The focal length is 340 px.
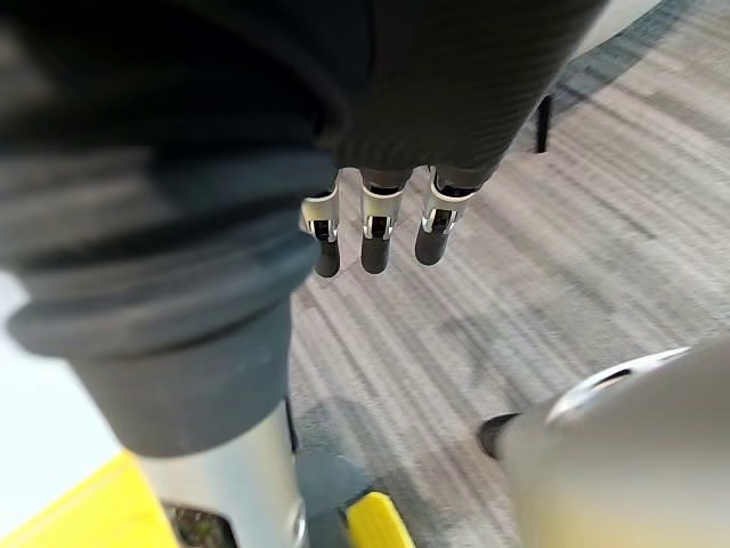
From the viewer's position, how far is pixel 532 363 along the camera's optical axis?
0.52 metres

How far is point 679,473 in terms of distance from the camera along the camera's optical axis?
11.2cm

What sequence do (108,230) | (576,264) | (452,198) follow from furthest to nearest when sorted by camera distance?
(576,264), (452,198), (108,230)

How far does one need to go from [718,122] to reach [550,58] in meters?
0.74

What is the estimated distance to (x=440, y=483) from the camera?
51.6 cm

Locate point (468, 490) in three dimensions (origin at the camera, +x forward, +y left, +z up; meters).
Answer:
(0.499, -0.166, -0.296)

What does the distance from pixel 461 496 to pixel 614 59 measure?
794 mm

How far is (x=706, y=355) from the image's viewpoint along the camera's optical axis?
0.402ft

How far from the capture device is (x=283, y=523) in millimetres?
75

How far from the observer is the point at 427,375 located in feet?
1.88

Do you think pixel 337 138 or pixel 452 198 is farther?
pixel 452 198

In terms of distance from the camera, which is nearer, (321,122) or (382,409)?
(321,122)

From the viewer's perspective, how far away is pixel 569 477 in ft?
0.52

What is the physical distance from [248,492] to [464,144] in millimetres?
85

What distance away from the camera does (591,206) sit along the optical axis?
554 mm

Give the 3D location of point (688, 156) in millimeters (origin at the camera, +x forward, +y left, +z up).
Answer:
(518, -516, 202)

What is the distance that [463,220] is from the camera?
634 millimetres

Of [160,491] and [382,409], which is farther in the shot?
[382,409]

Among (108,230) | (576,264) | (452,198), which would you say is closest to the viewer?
(108,230)

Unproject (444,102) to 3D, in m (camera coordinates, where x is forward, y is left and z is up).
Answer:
(0.063, -0.016, 0.034)

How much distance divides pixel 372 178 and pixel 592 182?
60.3 cm

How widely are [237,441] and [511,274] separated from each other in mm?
585

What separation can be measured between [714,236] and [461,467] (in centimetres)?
49.2
